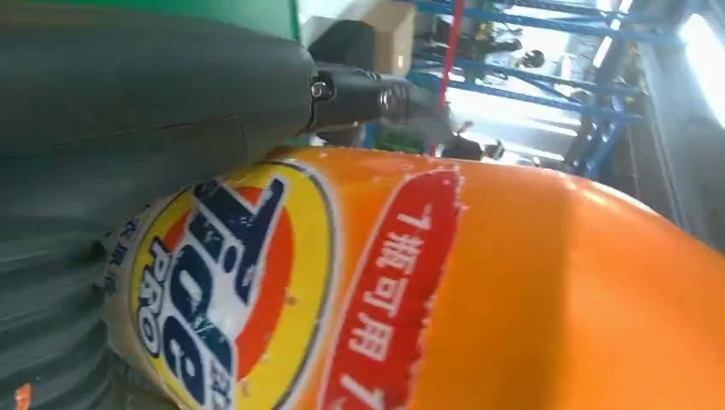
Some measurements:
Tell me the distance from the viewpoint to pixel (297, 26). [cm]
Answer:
Looks like 81.4 centimeters.
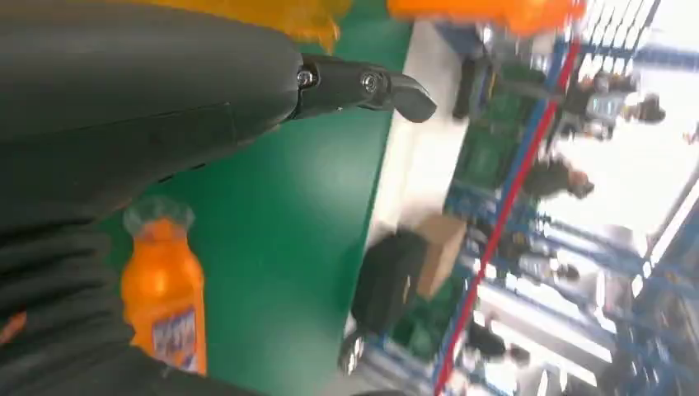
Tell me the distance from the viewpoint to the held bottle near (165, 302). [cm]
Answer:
Looks like 39.1 centimeters.
